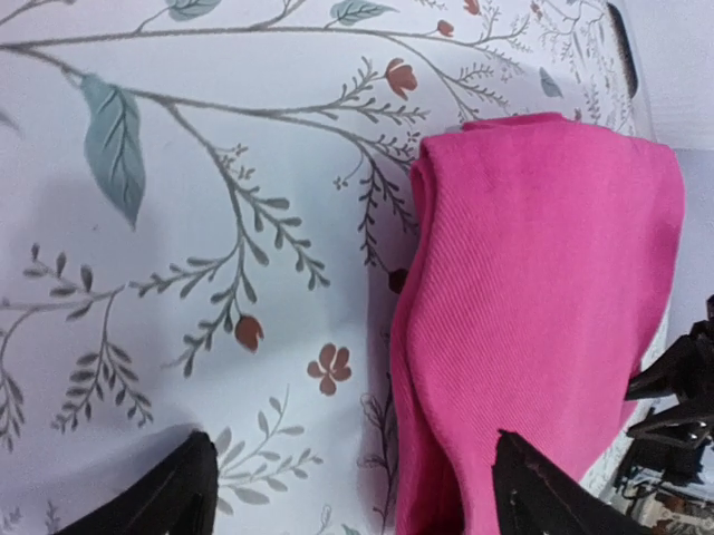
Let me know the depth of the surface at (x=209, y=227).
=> It's roughly 9.4 centimeters from the lens.
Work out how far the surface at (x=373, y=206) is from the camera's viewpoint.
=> Looks like 12.4 centimeters.
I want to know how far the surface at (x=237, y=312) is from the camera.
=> 10.1 centimeters or so.
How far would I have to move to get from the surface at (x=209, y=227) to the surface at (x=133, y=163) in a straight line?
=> I'd say 2.6 centimeters.
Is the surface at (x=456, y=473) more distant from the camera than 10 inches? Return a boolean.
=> false
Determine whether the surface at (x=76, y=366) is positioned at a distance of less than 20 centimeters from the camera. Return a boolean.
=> true
